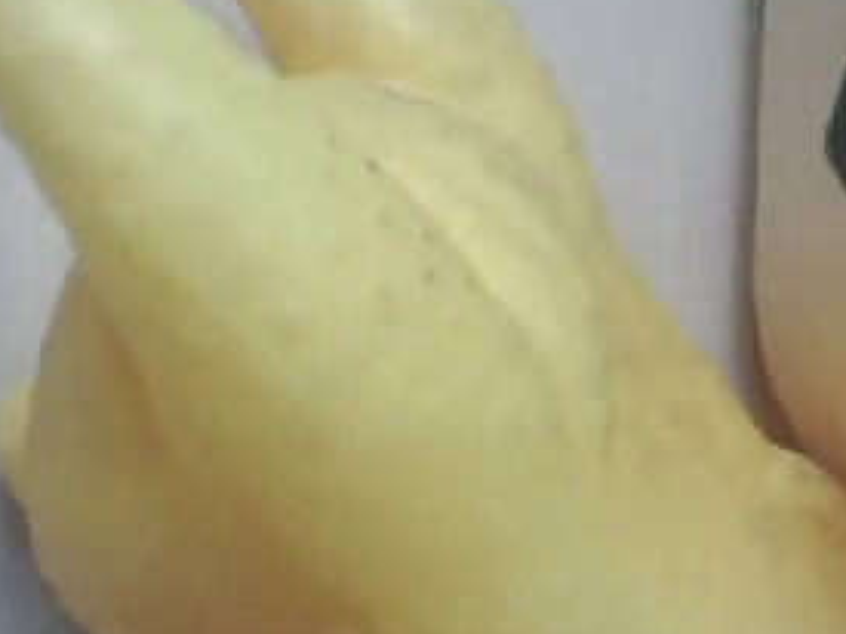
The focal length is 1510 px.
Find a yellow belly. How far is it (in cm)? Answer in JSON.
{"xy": [416, 533], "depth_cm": 13.8}
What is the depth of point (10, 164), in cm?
21.6
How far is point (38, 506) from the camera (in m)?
0.17
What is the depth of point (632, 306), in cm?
16.8
